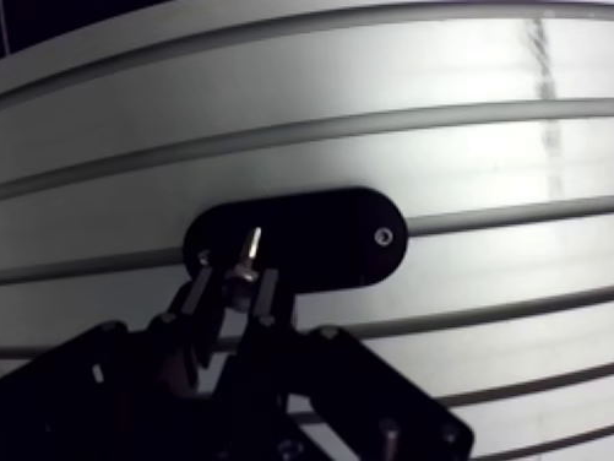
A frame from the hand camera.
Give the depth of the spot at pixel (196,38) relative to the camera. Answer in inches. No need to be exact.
It's 8in away.
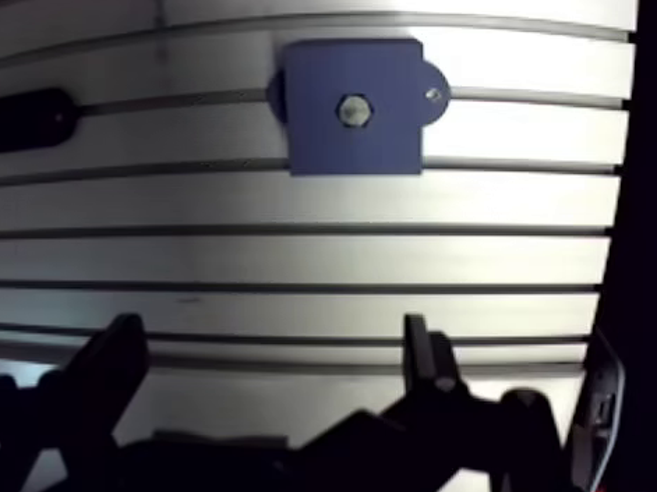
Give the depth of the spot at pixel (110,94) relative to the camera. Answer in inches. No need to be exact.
It's 14in away.
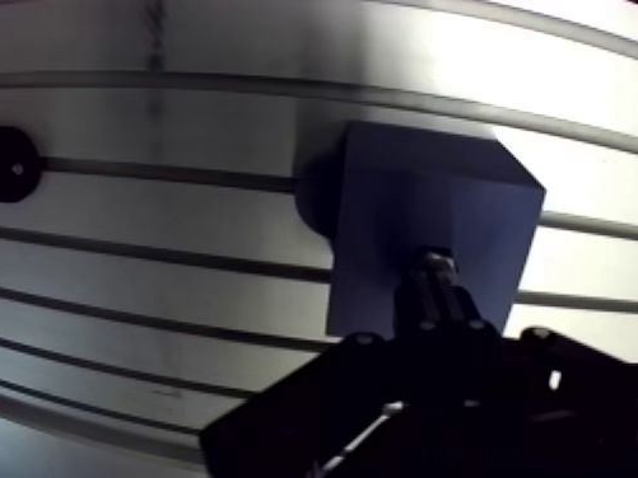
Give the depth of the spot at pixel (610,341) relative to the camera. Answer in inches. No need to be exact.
It's 11in away.
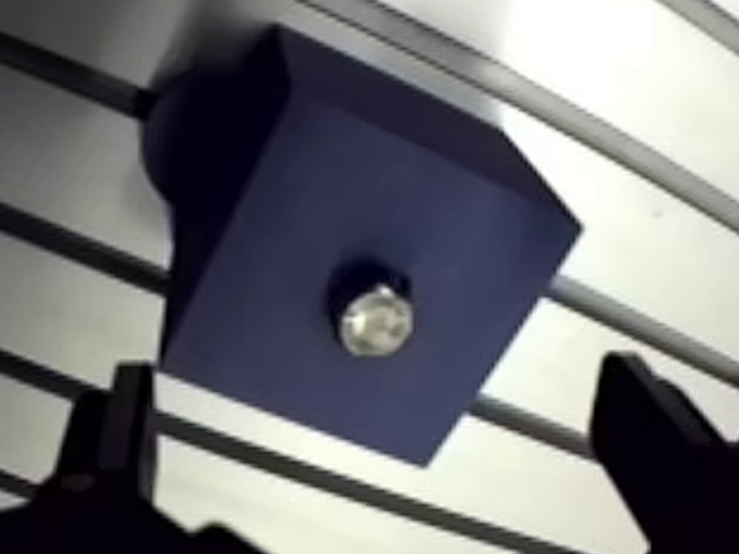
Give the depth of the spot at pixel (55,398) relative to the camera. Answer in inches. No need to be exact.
It's 11in away.
